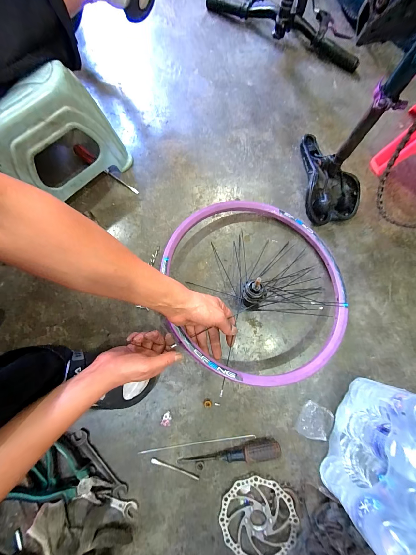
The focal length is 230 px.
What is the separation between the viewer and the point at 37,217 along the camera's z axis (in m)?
0.22

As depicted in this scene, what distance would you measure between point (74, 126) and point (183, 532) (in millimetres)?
853

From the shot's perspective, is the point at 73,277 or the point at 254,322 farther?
the point at 254,322

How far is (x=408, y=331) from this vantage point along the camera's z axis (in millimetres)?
545

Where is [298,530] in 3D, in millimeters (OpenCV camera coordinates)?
(181, 508, 452)

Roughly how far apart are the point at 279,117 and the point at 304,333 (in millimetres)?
620

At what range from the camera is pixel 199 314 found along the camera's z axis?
362 millimetres

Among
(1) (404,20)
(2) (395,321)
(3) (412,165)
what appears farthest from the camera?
(3) (412,165)

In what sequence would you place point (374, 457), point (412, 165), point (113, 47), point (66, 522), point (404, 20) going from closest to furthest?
point (404, 20) → point (374, 457) → point (66, 522) → point (412, 165) → point (113, 47)

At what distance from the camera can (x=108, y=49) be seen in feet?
2.43

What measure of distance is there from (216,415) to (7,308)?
54.8 cm

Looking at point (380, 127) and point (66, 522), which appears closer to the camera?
point (66, 522)

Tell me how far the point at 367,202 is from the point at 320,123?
27.0cm

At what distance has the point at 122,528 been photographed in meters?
0.45

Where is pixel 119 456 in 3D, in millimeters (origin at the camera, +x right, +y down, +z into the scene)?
(-186, 379, 477)

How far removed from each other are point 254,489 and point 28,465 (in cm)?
42.2

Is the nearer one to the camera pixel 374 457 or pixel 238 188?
pixel 374 457

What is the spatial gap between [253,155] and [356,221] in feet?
1.09

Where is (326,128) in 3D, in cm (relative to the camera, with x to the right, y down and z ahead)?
(34.6, -43.3, 65.7)

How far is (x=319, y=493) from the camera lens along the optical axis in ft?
1.54

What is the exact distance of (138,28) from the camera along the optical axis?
0.72 metres

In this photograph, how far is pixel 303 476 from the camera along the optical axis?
1.567ft

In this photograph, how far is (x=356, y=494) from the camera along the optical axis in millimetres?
380
